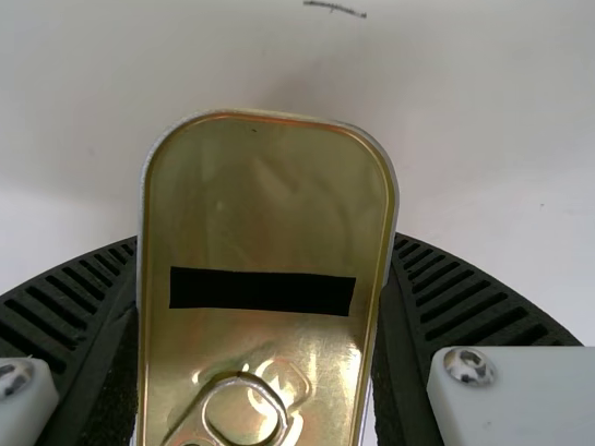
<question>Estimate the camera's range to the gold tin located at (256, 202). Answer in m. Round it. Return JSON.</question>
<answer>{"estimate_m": 0.10}</answer>
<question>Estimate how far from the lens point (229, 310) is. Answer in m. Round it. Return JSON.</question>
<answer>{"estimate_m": 0.10}</answer>
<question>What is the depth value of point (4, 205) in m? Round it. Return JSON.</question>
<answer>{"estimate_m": 0.15}</answer>
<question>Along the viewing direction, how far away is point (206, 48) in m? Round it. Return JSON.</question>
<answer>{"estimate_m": 0.14}</answer>
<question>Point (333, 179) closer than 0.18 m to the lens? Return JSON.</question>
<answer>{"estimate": true}</answer>
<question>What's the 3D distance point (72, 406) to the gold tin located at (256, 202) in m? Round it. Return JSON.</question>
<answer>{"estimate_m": 0.05}</answer>
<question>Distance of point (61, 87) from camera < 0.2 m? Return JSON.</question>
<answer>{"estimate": true}</answer>
